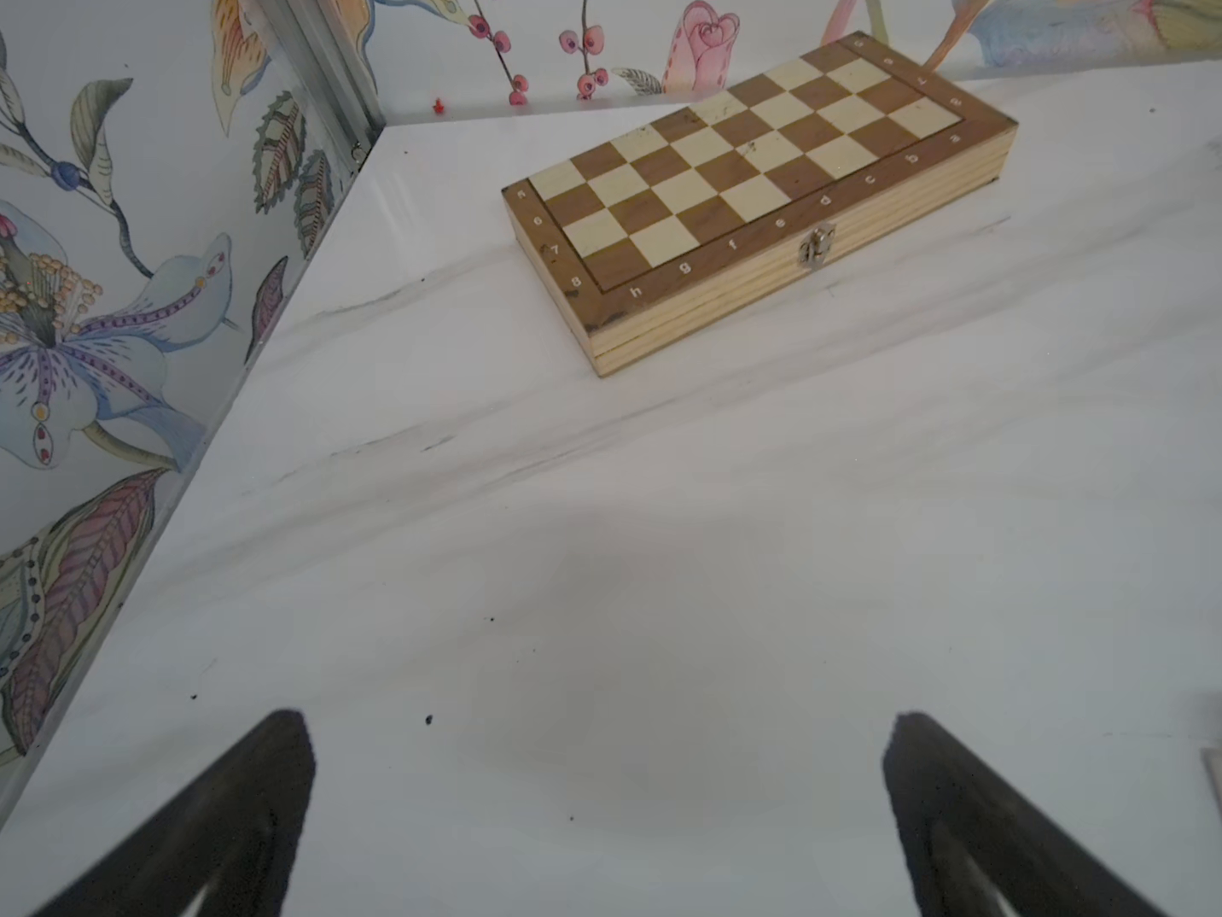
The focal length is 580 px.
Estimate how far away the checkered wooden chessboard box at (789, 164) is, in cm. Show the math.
Real size ≈ 23.7 cm
Edges: (547, 284), (952, 84)
Size in pixels = √((952 − 547)² + (284 − 84)²) = 452 px
Depth = focal length × real size / size in pixels = 580 × 23.7 / 452 = 30.4 cm
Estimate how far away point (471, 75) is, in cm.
43.9
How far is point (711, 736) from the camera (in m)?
0.189
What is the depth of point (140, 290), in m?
0.321
